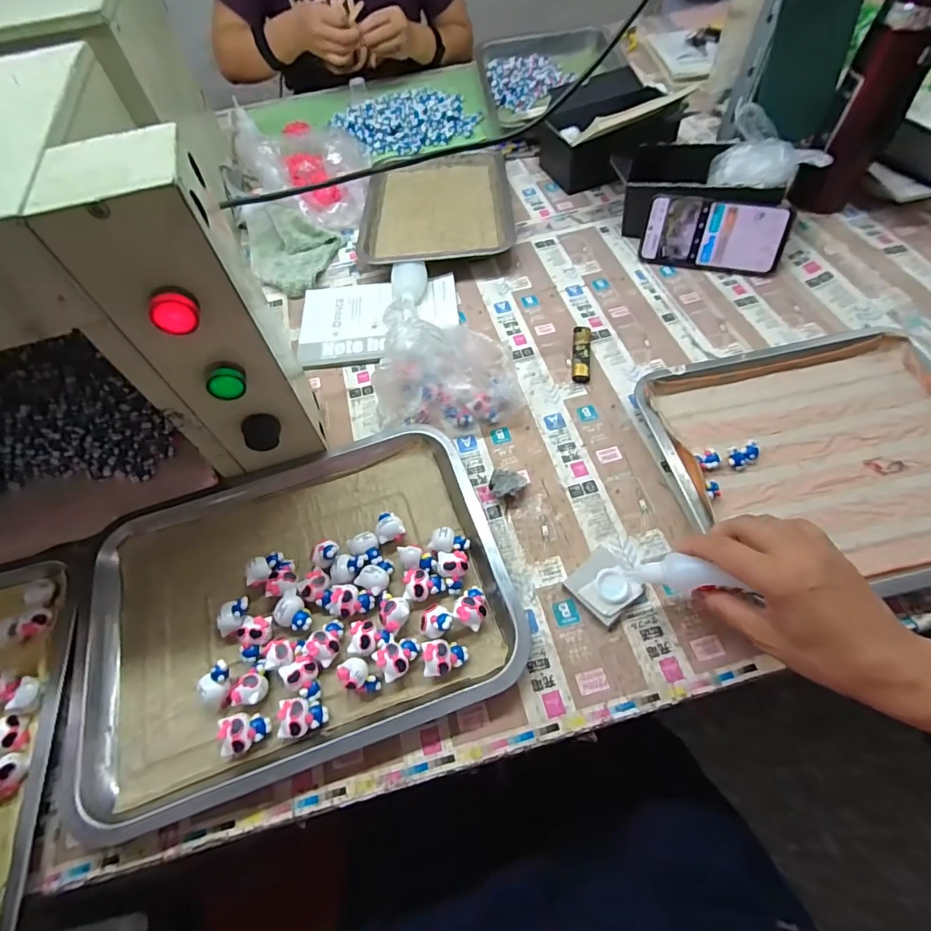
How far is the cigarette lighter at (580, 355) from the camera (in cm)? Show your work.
Opposite edges: (581, 326), (580, 384)
Real size across the view ≈ 6.6 cm
Size in the image = √((581 - 580)² + (384 - 326)²) = 58 px
Focal length ≈ 480 px
Depth = focal length × real size / size in the image = 480 × 6.6 / 58 = 54.6 cm
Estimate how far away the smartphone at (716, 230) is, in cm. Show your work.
Opposite edges: (645, 229), (786, 241)
Real size across the view ≈ 17.8 cm
Size in the image = √((786 - 645)² + (241 - 229)²) = 142 px
Depth = focal length × real size / size in the image = 480 × 17.8 / 142 = 60.2 cm
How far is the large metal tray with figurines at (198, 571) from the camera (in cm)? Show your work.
Opposite edges: (58, 798), (527, 614)
Real size across the view ≈ 42.5 cm
Size in the image = √((527 - 58)² + (798 - 614)²) = 504 px
Depth = focal length × real size / size in the image = 480 × 42.5 / 504 = 40.5 cm
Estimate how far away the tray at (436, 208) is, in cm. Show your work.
Opposite edges: (361, 222), (511, 202)
Real size across the view ≈ 22.6 cm
Size in the image = √((511 - 361)² + (222 - 202)²) = 151 px
Depth = focal length × real size / size in the image = 480 × 22.6 / 151 = 71.8 cm
